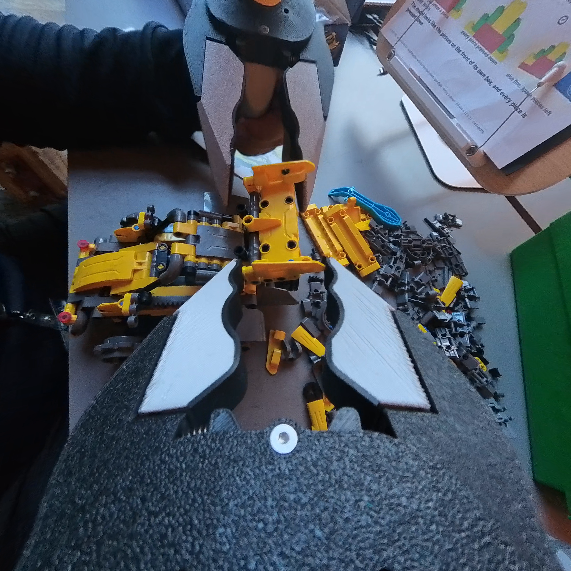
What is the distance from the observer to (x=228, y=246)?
0.550 ft

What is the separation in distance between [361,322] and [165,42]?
0.306 meters

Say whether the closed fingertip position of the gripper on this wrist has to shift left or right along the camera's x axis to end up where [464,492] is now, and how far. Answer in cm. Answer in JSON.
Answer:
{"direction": "right", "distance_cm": 3.4}

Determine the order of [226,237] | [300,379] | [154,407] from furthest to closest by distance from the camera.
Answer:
[300,379], [226,237], [154,407]

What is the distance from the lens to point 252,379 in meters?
0.211

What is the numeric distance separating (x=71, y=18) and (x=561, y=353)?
2.564 ft

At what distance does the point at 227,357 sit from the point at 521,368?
335 mm

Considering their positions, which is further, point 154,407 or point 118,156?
point 118,156

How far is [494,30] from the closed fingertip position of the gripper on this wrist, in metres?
0.381

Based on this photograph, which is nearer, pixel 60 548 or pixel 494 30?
pixel 60 548

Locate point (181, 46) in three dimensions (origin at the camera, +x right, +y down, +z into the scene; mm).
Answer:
(-95, -220, 221)

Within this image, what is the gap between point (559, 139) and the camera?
0.793ft

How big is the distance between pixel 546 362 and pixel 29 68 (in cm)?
55.9

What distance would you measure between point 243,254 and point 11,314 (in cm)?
23.3

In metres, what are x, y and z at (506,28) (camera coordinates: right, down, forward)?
(0.243, -0.283, 0.264)

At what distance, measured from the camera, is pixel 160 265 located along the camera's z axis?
0.171 meters

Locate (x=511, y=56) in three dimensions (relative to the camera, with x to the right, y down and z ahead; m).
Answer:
(0.247, -0.250, 0.262)

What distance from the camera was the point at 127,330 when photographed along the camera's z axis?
20.6cm

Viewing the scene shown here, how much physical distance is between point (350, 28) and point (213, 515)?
30.20 inches

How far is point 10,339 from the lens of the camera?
8.36 inches

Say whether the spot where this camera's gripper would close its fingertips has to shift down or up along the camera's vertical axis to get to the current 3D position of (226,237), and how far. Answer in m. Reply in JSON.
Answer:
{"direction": "up", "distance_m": 0.020}

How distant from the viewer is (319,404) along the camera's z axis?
203mm

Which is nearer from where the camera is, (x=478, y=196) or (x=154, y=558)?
(x=154, y=558)

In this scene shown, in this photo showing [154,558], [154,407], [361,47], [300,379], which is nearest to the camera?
[154,558]

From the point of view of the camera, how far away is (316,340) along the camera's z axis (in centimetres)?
22.6

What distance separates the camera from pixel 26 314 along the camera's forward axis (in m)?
0.228

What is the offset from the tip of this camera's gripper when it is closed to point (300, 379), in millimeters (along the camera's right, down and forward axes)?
(14, 99, 65)
